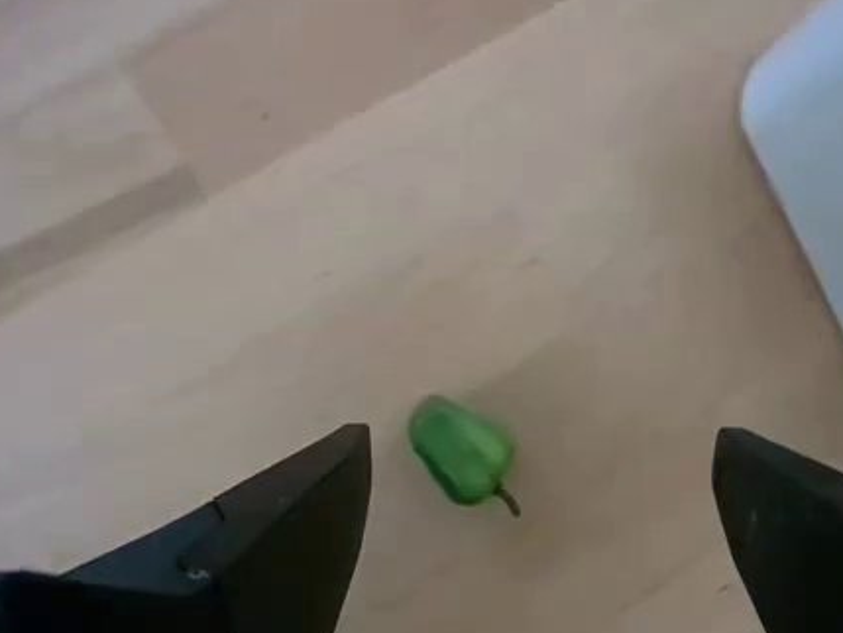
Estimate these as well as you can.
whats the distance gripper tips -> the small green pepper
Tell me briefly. 9.0 cm, roughly.
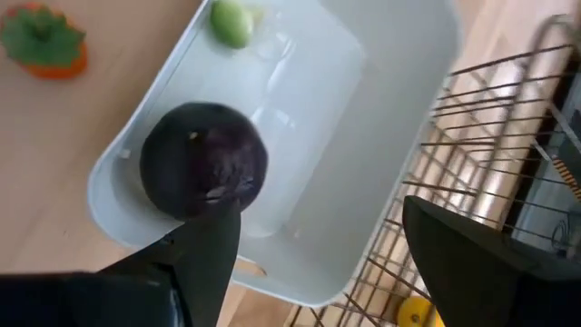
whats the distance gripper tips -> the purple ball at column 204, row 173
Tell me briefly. 6.2 cm, roughly.
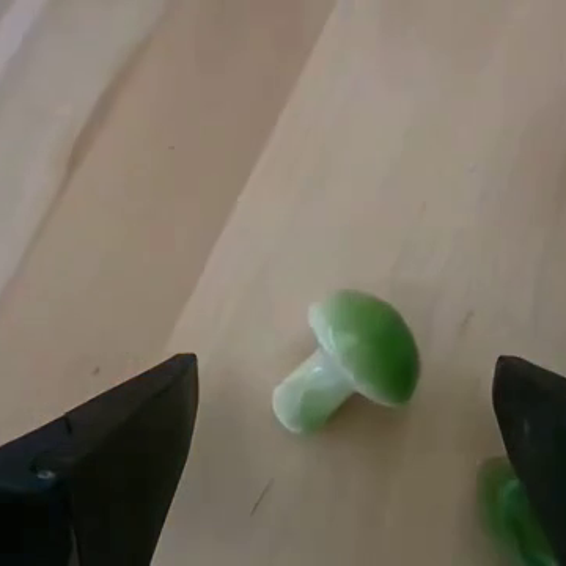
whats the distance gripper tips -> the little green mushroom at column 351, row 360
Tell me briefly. 0.4 cm, roughly.
